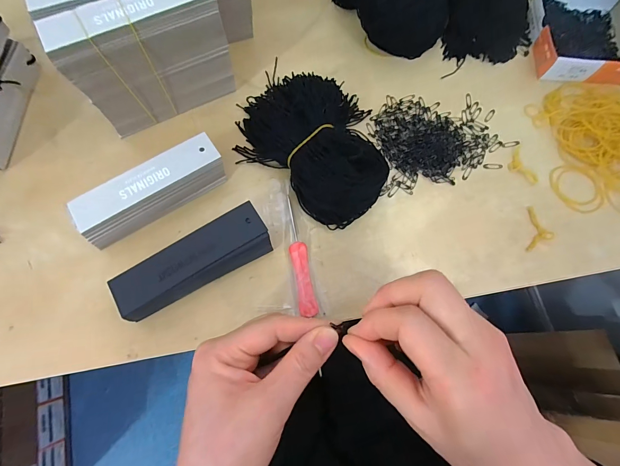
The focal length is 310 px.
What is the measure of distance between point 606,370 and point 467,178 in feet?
2.054

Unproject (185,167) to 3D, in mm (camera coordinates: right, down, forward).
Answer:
(-108, -56, 269)

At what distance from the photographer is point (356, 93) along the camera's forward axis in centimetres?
34.1

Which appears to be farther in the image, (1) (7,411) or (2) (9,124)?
(1) (7,411)

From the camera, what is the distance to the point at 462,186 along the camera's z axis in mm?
308

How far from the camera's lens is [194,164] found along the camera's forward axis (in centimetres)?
27.1

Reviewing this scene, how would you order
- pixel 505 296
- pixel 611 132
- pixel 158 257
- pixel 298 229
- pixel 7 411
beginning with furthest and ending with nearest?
pixel 505 296
pixel 7 411
pixel 611 132
pixel 298 229
pixel 158 257

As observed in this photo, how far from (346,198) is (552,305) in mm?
976

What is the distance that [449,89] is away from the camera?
0.347m

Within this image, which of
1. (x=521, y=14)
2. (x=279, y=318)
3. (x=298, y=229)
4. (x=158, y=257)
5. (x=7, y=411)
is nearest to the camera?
(x=279, y=318)

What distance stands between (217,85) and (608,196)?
40.8 centimetres

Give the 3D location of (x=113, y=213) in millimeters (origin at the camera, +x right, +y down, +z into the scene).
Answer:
(-161, -16, 255)

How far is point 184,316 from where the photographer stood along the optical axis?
0.858 feet

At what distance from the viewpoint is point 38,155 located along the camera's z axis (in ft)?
1.002

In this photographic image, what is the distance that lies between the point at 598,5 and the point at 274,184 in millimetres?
456

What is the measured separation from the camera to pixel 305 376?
0.183 meters

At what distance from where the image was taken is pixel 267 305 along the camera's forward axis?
270mm

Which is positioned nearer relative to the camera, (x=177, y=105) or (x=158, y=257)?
(x=158, y=257)

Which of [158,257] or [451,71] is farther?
[451,71]

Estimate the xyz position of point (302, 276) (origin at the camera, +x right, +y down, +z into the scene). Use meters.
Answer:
(-0.007, 0.038, 0.270)

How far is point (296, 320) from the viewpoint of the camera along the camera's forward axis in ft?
0.660

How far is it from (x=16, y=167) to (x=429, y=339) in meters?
0.388

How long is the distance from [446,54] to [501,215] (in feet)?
0.660
